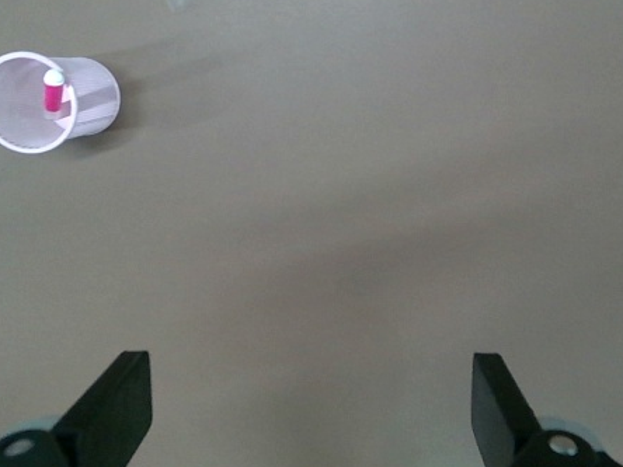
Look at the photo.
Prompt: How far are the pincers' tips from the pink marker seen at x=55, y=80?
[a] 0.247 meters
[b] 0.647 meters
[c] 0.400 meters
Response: c

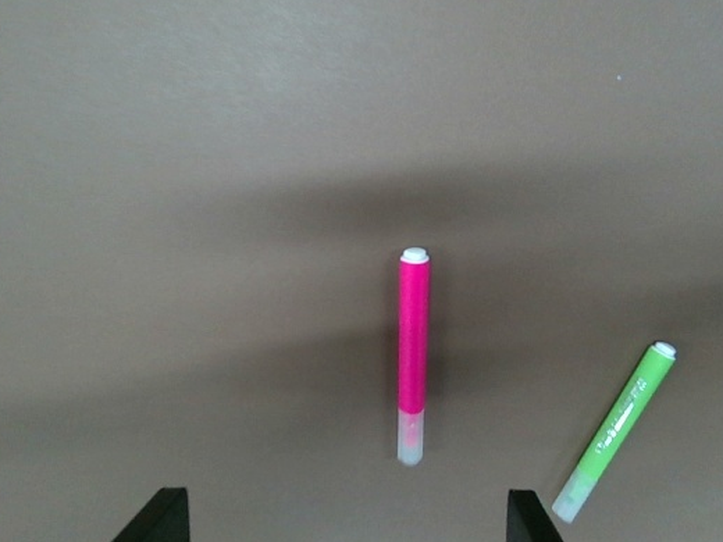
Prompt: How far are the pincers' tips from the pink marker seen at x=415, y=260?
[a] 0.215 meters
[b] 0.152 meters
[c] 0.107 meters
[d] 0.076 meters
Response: b

